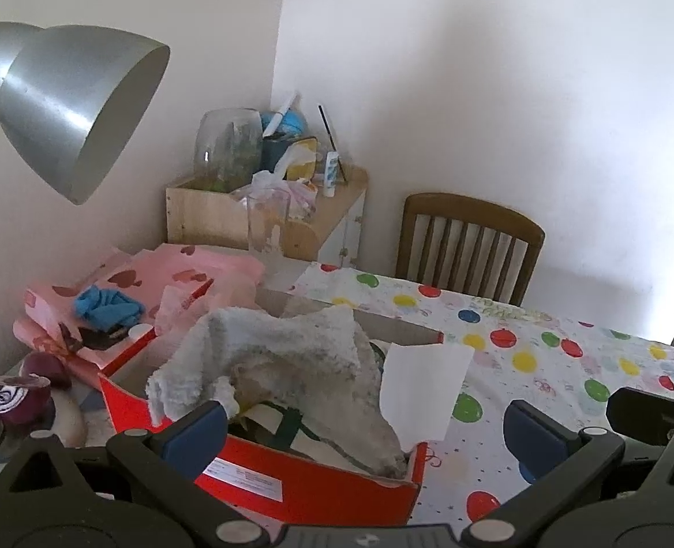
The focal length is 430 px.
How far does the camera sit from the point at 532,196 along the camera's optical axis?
124.2cm

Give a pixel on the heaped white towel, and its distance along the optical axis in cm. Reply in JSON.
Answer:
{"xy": [279, 355], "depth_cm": 34.4}

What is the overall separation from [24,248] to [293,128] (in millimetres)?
849

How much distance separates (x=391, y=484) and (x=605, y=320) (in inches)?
55.54

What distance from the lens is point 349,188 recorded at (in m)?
1.219

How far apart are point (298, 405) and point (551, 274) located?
1232 mm

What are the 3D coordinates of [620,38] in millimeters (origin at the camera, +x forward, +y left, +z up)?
(956, -833, 734)

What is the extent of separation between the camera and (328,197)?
1096 mm

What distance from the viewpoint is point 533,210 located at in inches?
49.54

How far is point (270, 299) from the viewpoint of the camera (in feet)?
1.590

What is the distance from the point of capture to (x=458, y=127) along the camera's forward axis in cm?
121.7

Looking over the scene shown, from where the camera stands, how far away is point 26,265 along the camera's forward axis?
0.514 metres

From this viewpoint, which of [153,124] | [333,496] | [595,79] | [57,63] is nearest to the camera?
[57,63]

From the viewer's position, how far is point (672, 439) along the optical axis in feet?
0.231

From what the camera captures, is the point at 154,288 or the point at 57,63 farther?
the point at 154,288

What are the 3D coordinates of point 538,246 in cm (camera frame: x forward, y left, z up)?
(116.9, -58.5, 8.5)

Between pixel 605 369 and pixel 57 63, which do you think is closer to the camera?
pixel 57 63

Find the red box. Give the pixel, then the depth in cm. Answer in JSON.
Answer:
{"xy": [313, 480], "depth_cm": 28.1}

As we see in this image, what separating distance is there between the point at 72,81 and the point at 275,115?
0.977m
